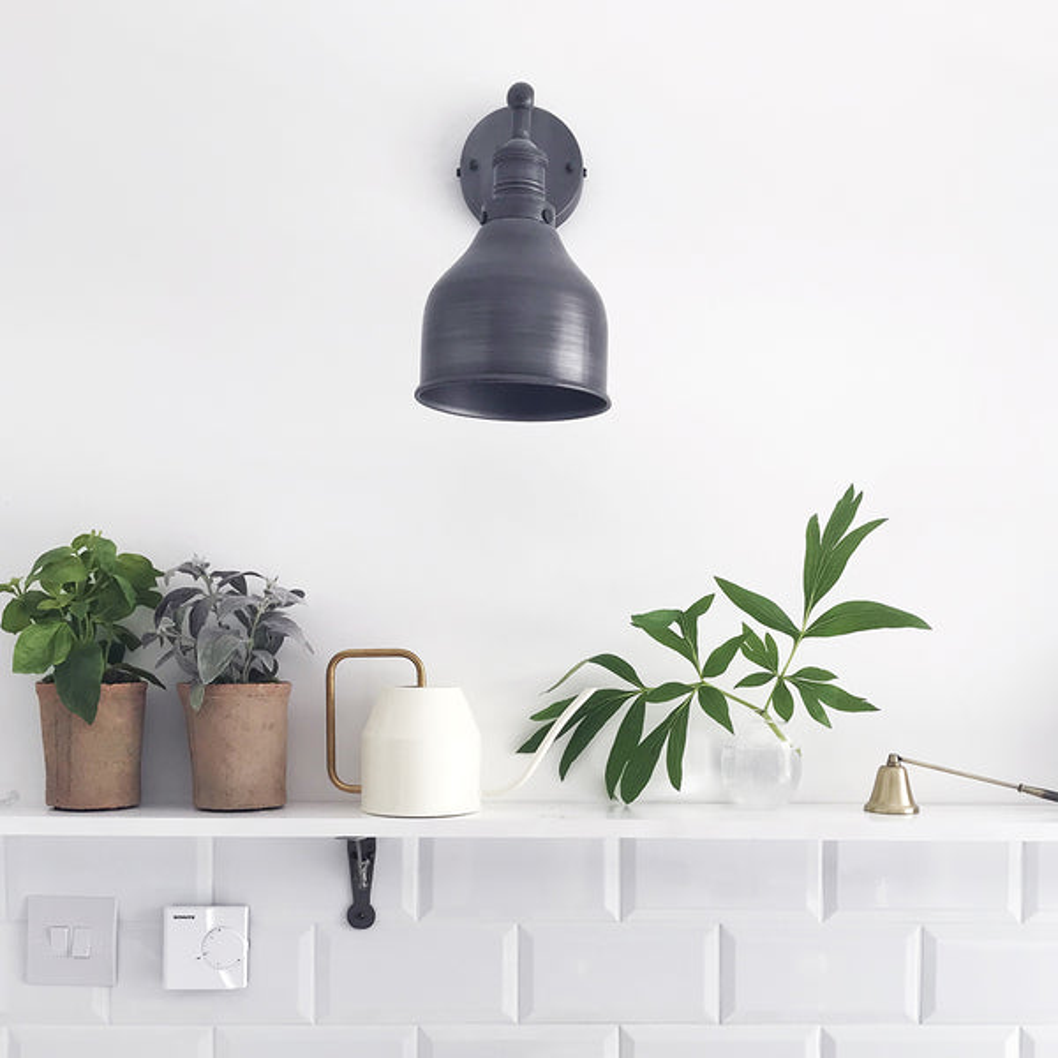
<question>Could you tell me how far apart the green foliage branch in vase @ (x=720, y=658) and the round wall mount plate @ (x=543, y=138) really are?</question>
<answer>54 cm</answer>
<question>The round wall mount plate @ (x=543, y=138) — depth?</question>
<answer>195 cm</answer>
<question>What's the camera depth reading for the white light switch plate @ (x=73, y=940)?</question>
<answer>190 cm</answer>
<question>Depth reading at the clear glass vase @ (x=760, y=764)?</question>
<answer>187 cm</answer>
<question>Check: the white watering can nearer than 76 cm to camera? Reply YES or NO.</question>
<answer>NO</answer>
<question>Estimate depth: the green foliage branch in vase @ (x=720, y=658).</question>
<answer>187 cm</answer>
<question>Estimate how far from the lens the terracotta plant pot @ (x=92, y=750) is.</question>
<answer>183 cm</answer>
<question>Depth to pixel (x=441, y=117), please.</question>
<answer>198 cm</answer>
